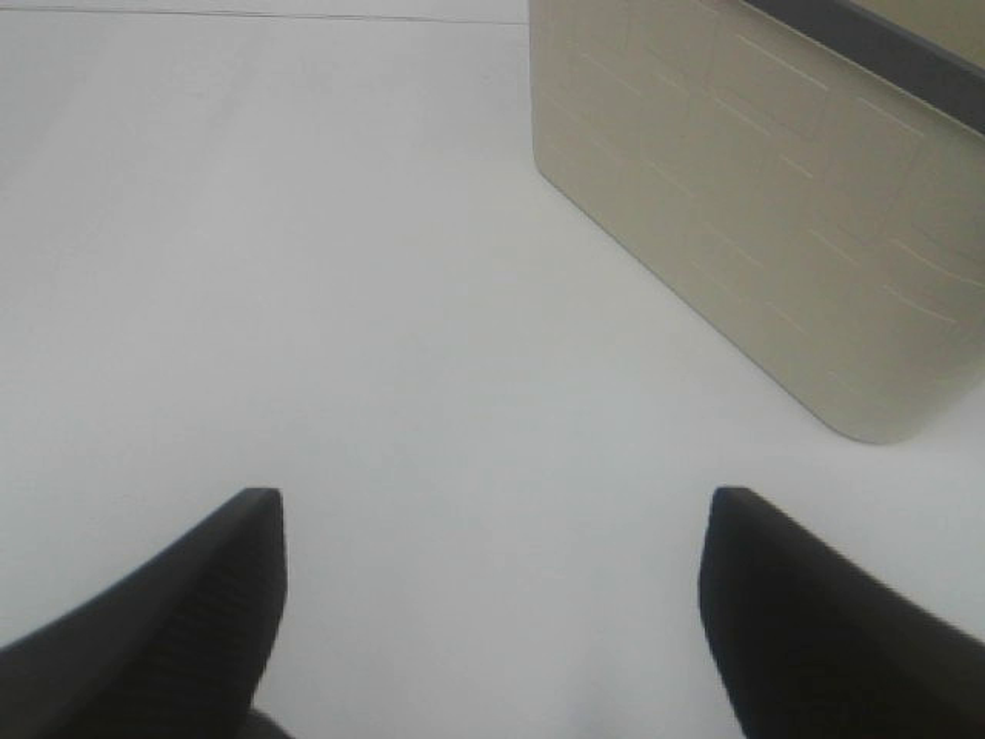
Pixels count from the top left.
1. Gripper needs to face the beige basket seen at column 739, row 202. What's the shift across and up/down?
Just 12.8 cm to the right and 0.1 cm up.
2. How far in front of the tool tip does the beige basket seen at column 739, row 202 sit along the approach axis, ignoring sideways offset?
Something like 27.8 cm.
